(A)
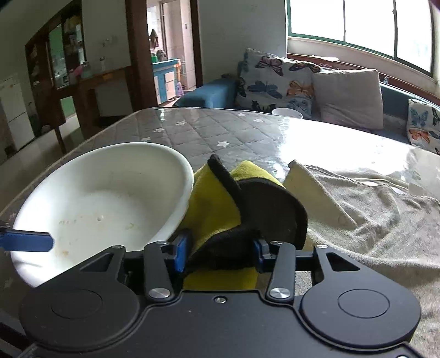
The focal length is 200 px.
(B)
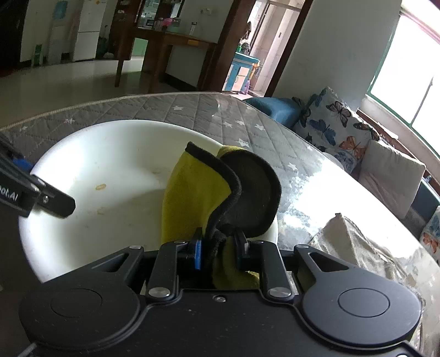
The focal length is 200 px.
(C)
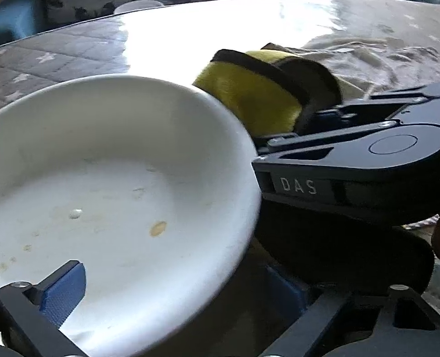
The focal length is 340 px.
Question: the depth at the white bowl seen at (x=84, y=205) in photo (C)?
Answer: I'd say 8.2 in.

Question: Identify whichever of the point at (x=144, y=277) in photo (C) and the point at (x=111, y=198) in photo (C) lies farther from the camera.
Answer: The farther one is the point at (x=111, y=198) in photo (C).

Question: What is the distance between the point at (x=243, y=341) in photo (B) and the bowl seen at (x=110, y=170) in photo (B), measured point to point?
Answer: Best guess: 8.4 in.

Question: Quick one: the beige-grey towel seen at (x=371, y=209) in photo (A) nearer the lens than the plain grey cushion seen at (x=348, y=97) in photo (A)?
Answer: yes

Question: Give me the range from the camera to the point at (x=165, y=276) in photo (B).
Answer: 2.4 in or so.

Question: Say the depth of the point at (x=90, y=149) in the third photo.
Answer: Estimated at 9.5 in.

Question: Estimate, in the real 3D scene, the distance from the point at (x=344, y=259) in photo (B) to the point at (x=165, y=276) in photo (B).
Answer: Somewhere around 9.8 in.

